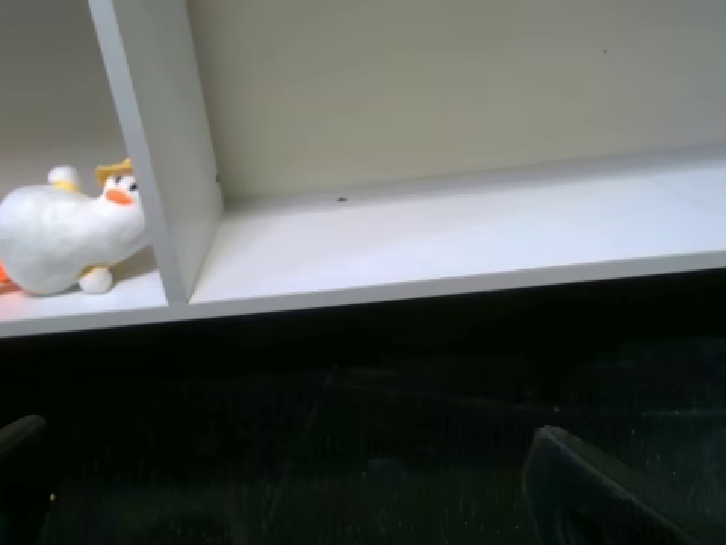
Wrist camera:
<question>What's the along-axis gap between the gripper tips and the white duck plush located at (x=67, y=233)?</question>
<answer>About 226mm.</answer>
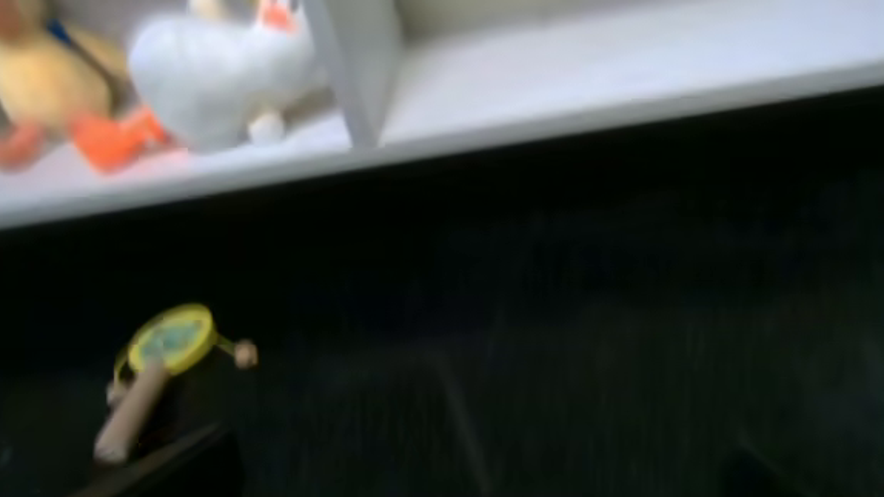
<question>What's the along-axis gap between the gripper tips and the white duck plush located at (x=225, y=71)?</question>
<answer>About 224mm.</answer>
